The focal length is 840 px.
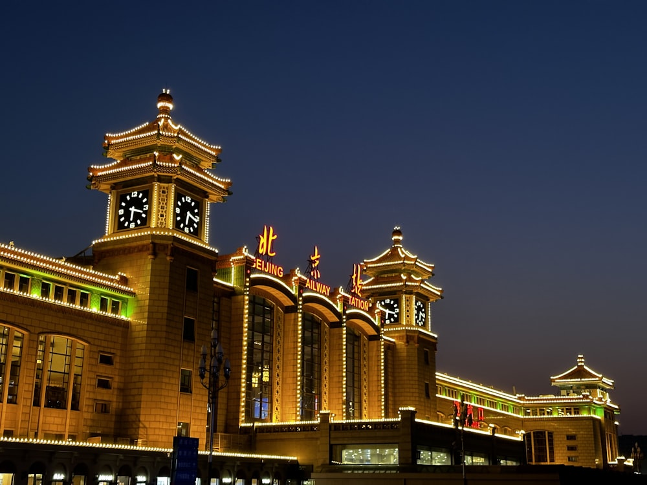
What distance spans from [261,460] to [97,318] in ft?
48.9

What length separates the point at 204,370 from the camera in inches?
1297

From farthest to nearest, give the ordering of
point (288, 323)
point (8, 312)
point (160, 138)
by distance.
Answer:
point (288, 323), point (160, 138), point (8, 312)

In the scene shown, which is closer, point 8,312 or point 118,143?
point 8,312

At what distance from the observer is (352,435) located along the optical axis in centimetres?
6150

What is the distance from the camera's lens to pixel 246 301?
6356 centimetres

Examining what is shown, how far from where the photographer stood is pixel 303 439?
63.1m

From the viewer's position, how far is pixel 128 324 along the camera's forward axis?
54688 mm

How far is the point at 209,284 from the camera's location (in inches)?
2329

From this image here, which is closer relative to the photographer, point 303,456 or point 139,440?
point 139,440

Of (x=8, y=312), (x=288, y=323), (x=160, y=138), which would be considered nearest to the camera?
(x=8, y=312)

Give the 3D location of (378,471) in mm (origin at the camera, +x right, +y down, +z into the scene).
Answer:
(3604, 15118, 55156)

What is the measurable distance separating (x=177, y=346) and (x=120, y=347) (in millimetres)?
3631

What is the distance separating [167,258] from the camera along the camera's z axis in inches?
2185

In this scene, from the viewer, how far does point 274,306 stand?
227 feet

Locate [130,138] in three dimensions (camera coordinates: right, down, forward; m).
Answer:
(-13.65, -7.38, 59.12)

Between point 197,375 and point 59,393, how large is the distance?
965 centimetres

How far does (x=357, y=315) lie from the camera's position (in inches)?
3095

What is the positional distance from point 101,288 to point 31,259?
5271 millimetres

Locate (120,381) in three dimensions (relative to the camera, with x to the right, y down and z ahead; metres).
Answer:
(-12.99, 8.89, 53.59)

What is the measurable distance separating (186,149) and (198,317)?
12.0 m

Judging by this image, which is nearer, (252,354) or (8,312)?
(8,312)

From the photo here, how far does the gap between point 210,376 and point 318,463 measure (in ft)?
102
